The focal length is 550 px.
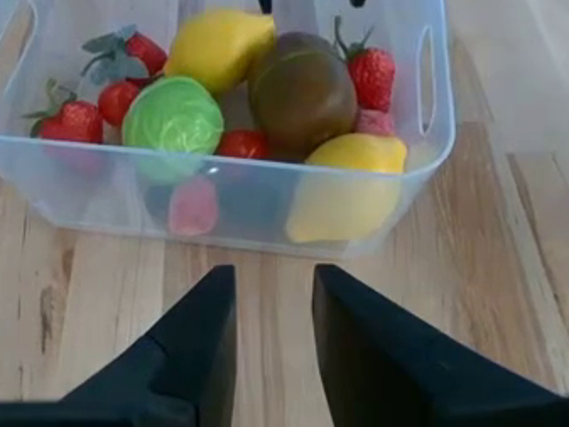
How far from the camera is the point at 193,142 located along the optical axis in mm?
245

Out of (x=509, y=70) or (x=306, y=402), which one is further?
(x=509, y=70)

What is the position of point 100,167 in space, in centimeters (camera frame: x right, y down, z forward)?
(-7.3, -1.8, 21.1)

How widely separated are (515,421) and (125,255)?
233 millimetres

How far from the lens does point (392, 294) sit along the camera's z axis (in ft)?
0.842

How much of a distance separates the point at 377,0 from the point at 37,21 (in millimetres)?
189

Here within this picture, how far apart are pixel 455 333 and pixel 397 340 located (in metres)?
0.187

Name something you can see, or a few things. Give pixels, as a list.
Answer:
- small clear plastic tupperware (17, 142)

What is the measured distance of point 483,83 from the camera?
12.84 inches

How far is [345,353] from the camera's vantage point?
0.087 meters

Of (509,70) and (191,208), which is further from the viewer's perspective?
(509,70)

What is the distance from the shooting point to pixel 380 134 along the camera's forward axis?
268 mm

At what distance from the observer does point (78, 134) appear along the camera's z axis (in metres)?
0.265

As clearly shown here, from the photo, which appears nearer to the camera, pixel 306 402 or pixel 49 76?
pixel 306 402

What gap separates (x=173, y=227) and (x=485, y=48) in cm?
22.1

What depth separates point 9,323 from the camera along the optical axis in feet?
0.782

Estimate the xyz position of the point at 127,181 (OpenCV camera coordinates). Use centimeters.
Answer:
(-6.4, -1.3, 21.9)

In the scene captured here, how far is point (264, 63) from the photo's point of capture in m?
0.271
